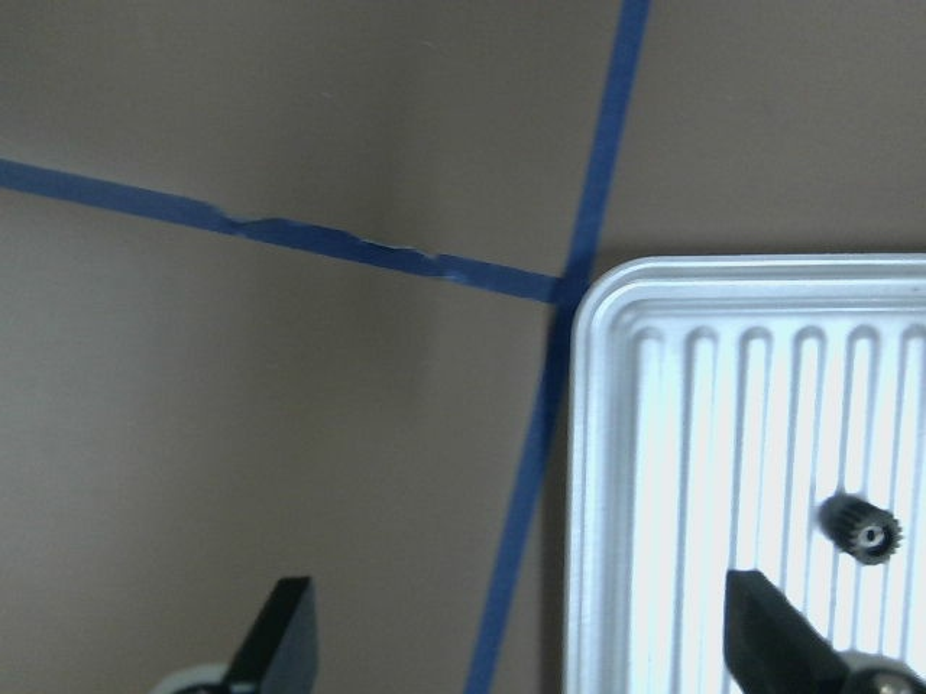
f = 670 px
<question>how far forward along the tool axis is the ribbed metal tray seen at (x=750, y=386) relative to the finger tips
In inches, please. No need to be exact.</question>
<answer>4 inches</answer>
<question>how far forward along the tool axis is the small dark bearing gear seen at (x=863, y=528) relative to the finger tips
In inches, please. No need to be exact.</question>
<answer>3 inches</answer>
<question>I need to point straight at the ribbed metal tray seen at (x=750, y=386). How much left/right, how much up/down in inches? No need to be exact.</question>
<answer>4 inches right, 1 inch up</answer>
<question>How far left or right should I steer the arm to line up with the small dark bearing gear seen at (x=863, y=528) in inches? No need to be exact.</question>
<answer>5 inches right</answer>
